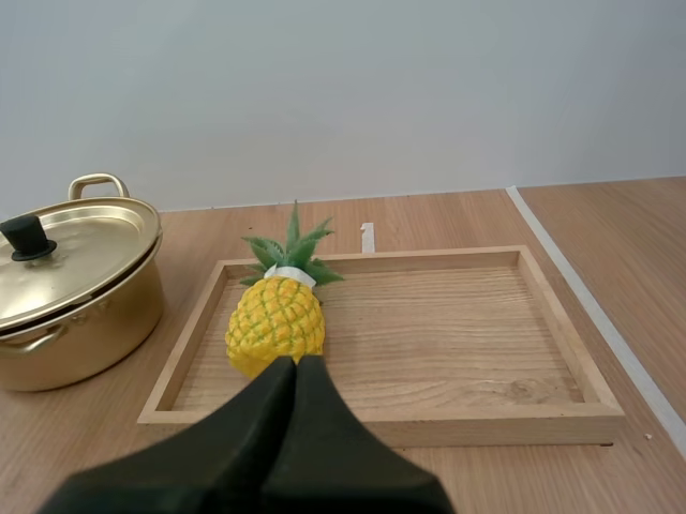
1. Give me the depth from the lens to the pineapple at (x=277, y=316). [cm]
23.5 centimeters
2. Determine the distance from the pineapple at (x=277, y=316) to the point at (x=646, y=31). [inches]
16.9 inches
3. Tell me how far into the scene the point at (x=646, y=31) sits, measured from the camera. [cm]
38.4 centimeters
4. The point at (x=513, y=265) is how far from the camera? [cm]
34.2 centimeters
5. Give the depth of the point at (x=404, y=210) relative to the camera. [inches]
18.0 inches
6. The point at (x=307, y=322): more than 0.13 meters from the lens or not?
yes
